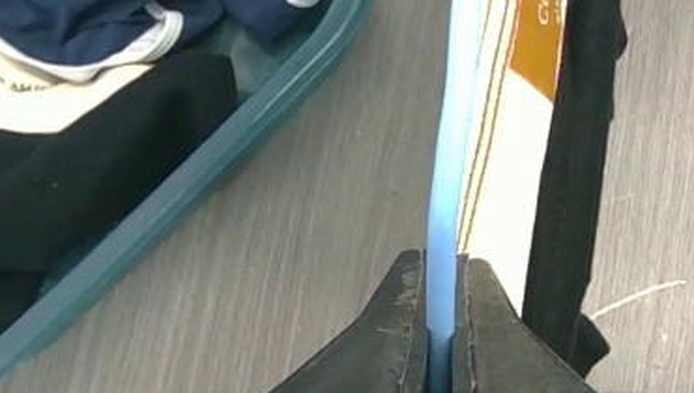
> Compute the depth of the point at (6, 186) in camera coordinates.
Roughly 40.2 cm from the viewpoint.
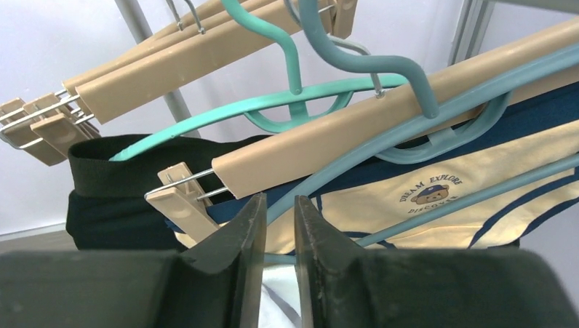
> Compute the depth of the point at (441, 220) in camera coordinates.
Roughly 22.9 cm from the viewpoint.
